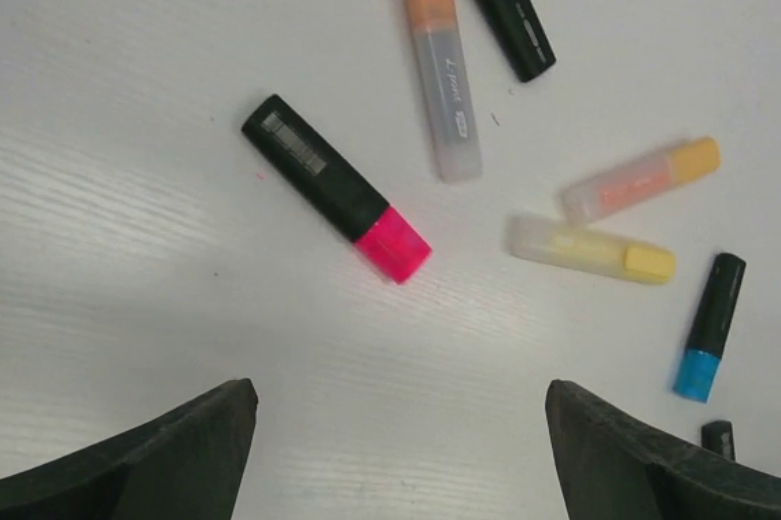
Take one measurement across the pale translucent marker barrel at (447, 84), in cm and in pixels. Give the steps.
Actual size ≈ 2.2 cm
Edges: (424, 89), (467, 81)
Size in the image = √((467 - 424)² + (89 - 81)²) = 44 px
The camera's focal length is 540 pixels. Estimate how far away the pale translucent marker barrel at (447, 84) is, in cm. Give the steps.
Distance from the camera = focal length · actual size / size in the image = 540 · 2.2 / 44 = 27.0 cm
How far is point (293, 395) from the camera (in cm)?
26.8
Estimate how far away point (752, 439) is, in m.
0.415
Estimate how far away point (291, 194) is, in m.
0.257
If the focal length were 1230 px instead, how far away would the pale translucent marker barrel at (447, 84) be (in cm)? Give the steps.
Distance from the camera = focal length · actual size / size in the image = 1230 · 2.2 / 44 = 61.5 cm
